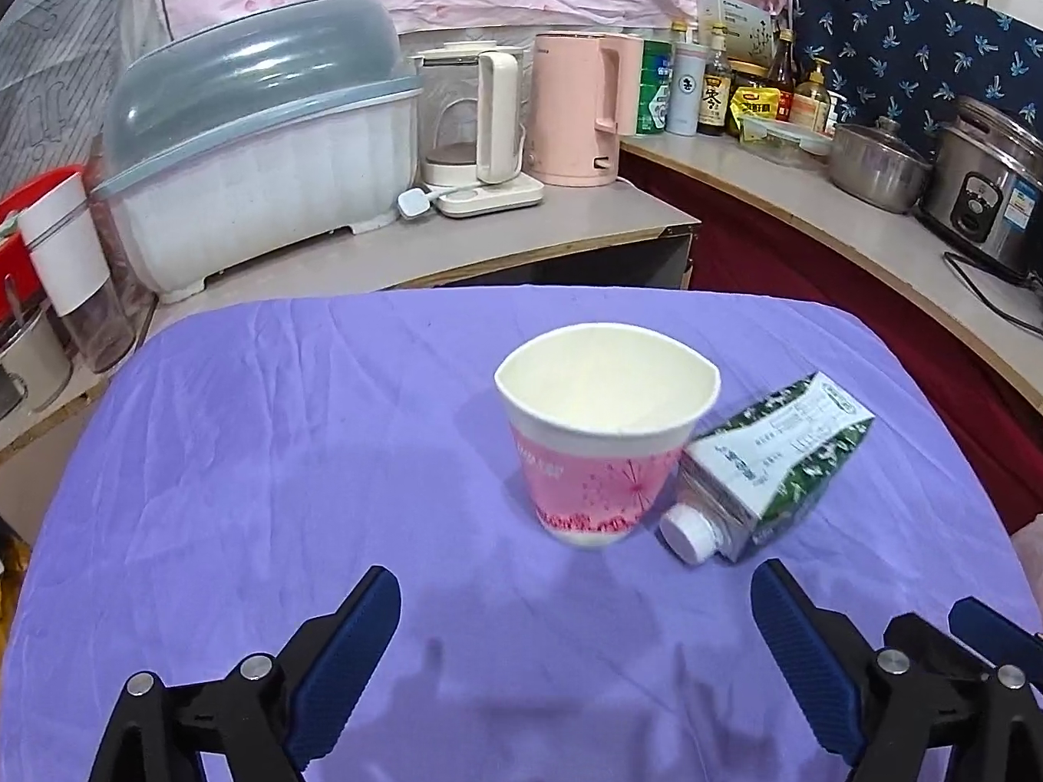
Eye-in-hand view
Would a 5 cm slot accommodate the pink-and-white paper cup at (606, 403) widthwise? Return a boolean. False
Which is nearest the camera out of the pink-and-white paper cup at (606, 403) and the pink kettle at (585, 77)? That would be the pink-and-white paper cup.
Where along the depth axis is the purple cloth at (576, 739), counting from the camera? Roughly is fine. Roughly 15 cm from the viewpoint.
